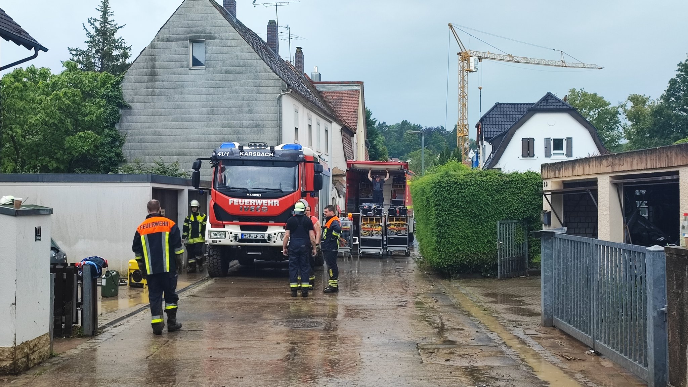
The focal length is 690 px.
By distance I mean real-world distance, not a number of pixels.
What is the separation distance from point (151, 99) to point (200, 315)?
57.5 feet

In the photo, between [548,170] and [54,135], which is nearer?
[548,170]

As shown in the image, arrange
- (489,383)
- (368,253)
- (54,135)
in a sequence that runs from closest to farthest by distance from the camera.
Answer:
(489,383), (368,253), (54,135)

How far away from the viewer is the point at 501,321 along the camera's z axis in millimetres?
10289

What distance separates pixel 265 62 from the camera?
26.1m

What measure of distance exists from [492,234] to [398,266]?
4.58 meters

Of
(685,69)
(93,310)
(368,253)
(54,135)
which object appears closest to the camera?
(93,310)

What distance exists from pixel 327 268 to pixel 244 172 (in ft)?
13.9

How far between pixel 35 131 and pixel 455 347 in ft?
83.7

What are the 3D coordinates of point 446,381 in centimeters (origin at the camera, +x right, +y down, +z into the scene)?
(98, 179, 660)

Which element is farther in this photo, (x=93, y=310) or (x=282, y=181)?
(x=282, y=181)

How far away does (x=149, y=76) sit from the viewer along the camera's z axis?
2623 cm

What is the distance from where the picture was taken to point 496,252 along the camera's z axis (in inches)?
634

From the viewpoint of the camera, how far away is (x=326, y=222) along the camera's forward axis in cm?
1343

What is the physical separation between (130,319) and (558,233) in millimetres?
6216

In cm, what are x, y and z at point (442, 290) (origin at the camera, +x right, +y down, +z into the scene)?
(207, 202, 1445)

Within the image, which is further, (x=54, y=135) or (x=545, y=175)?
(x=54, y=135)

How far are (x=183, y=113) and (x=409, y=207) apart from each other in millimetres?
9263

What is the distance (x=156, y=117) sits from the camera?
86.2 feet

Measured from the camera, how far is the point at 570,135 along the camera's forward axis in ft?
145

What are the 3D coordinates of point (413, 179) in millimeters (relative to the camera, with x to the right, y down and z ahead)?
(2164, -426, 21625)

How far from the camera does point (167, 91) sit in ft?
86.2

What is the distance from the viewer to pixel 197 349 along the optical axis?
26.1 ft
